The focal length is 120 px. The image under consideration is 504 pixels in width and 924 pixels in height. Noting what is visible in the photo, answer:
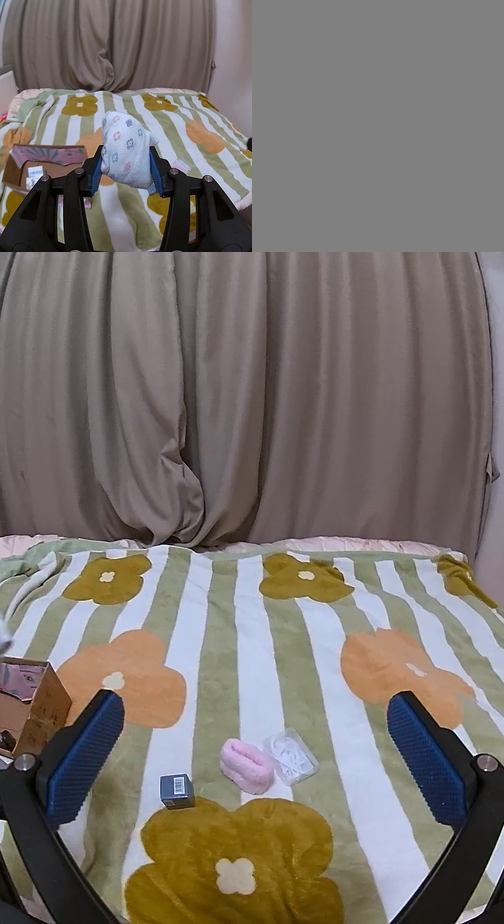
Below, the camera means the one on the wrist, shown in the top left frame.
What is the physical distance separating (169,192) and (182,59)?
4.113 feet

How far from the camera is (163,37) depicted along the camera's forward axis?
32.75 inches

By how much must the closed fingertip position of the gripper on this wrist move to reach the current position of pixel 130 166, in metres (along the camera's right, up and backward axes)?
(0.002, -0.007, 0.038)

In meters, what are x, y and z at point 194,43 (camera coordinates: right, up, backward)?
(0.706, 0.839, -0.855)

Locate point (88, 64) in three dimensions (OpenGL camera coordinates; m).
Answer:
(-0.304, 0.491, -0.831)

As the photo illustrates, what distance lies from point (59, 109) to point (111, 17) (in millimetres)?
802

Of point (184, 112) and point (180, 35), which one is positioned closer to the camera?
point (184, 112)

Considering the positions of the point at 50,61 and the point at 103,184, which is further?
the point at 50,61

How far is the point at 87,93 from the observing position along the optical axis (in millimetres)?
872

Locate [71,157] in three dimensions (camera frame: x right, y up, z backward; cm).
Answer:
(-19.1, -11.0, -37.6)

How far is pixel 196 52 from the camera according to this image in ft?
3.030

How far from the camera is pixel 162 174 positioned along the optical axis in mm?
77

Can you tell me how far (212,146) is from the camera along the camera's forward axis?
475mm

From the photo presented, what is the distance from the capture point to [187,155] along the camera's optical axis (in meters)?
0.483

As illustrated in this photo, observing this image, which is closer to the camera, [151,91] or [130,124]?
[130,124]

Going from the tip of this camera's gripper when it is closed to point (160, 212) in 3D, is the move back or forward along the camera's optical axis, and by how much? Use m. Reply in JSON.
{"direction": "forward", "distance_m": 0.137}

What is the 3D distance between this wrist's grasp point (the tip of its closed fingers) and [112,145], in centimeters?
3.9

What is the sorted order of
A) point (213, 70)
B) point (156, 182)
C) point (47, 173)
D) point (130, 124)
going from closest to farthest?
point (156, 182) < point (130, 124) < point (47, 173) < point (213, 70)

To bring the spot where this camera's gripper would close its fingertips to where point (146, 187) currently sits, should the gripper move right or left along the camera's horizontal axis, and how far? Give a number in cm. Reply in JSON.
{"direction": "right", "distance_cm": 1.8}

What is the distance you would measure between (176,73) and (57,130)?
115.0 cm

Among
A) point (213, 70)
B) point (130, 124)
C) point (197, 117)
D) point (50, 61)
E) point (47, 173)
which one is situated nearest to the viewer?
point (130, 124)

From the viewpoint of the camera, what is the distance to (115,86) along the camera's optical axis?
3.179ft

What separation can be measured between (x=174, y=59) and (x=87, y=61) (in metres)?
0.803

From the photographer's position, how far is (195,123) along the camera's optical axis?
2.023ft

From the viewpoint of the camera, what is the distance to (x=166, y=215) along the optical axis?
0.256 metres

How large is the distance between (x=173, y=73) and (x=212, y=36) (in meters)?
0.706

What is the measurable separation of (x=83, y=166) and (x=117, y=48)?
0.963m
